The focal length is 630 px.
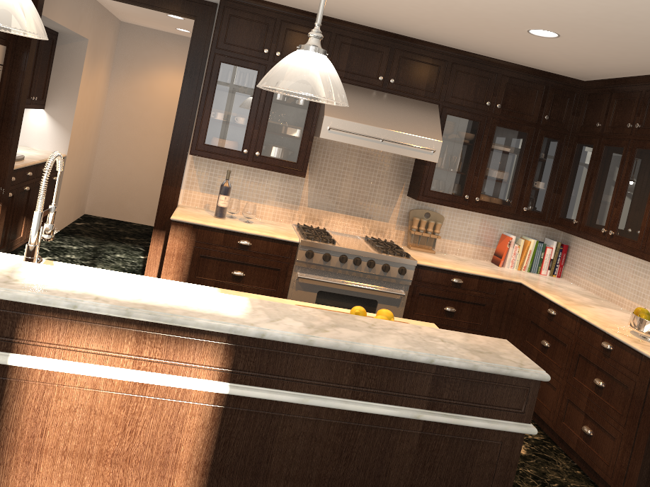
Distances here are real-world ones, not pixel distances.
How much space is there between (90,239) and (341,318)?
5608 mm

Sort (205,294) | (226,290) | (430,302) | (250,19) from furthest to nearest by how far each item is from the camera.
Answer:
(430,302)
(250,19)
(226,290)
(205,294)

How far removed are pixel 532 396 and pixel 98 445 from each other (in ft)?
4.47

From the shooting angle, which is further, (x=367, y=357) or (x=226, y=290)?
(x=226, y=290)

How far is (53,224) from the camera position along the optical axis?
2.37 meters

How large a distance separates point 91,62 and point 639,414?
6.26 m

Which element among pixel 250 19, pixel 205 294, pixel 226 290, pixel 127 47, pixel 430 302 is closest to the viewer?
pixel 205 294

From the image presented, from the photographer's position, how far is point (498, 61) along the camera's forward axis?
4.90 metres

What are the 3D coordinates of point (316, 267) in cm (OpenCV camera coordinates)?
(-6, 18, 467)

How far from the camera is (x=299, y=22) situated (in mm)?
4626

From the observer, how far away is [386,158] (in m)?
5.25

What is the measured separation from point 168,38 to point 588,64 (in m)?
5.64

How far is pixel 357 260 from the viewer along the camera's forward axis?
4664 millimetres

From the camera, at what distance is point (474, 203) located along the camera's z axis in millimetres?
5122

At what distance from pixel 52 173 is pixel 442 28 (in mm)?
4331

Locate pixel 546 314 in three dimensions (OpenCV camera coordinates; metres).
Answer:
(1.61, 0.51, 4.57)

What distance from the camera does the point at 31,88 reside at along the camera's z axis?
6.05m

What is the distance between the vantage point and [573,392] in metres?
4.13

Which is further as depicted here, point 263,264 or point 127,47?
point 127,47

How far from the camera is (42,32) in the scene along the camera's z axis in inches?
74.7

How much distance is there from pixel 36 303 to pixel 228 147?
10.1ft

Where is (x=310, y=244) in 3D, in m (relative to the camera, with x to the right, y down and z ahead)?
(-0.11, 0.01, 4.60)

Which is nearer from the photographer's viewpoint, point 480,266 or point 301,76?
point 301,76
